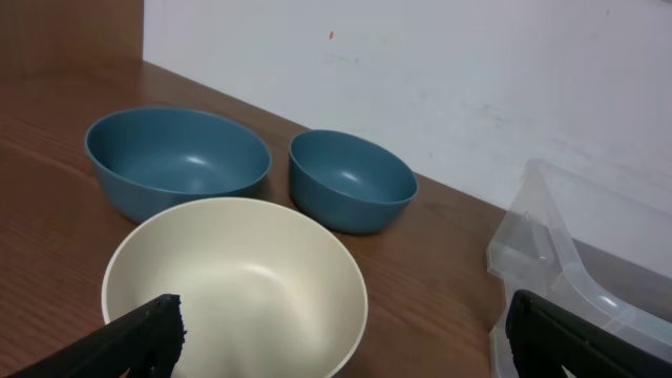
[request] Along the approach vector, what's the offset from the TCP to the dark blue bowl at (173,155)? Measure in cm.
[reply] Approx. 30.6 centimetres.
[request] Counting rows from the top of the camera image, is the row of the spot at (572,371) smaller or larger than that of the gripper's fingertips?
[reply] The row number is larger for the spot at (572,371).
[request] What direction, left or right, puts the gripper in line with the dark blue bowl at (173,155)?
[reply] The dark blue bowl at (173,155)? left.
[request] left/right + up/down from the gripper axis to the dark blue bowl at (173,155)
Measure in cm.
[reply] It's 19.5 centimetres left and 6.8 centimetres down.
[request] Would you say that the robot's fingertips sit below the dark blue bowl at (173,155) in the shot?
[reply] Yes.
